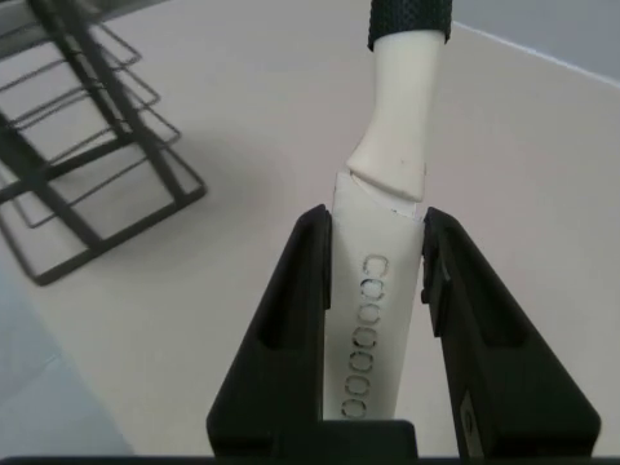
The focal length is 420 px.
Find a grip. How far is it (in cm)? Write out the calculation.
Pixel: (397, 21)
Edges: (370, 25), (450, 25)
Size in the image = 450 − 370 = 80 px
Actual size ≈ 2.1 cm
Distance = focal length × actual size ÷ size in the image = 420 × 2.1 ÷ 80 = 11.0 cm
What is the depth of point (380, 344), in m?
0.121
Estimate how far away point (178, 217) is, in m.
0.350
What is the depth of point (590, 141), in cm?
41.2
